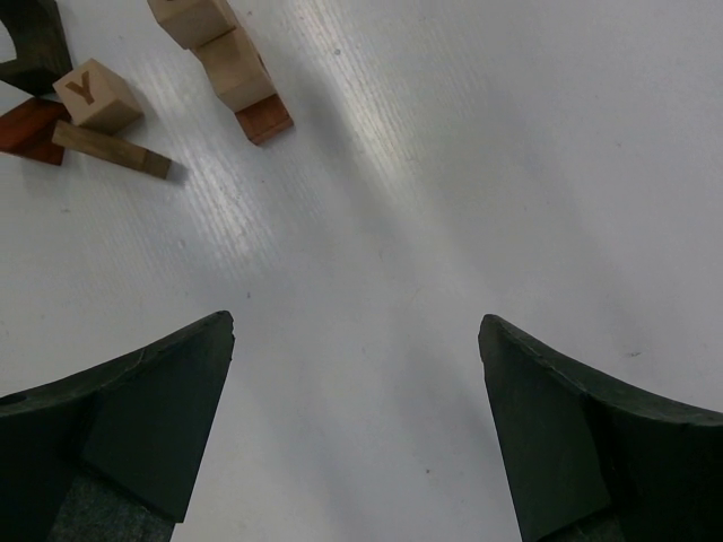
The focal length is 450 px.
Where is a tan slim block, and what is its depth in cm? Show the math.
Position in the image: (237, 73)
Edges: (211, 83), (259, 58)
Apparent span = sqrt((259 - 211)^2 + (83 - 58)^2) = 54 px
Physical span: about 3.0 cm
Distance from the camera = focal length * physical span / apparent span = 450 * 3.0 / 54 = 25.0 cm
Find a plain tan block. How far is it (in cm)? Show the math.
Position in the image: (194, 23)
Edges: (159, 24), (236, 24)
Apparent span = 236 - 159 = 77 px
Physical span: about 4.1 cm
Distance from the camera = focal length * physical span / apparent span = 450 * 4.1 / 77 = 24.0 cm
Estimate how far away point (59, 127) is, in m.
0.264
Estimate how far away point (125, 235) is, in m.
0.294
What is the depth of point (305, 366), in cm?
29.0
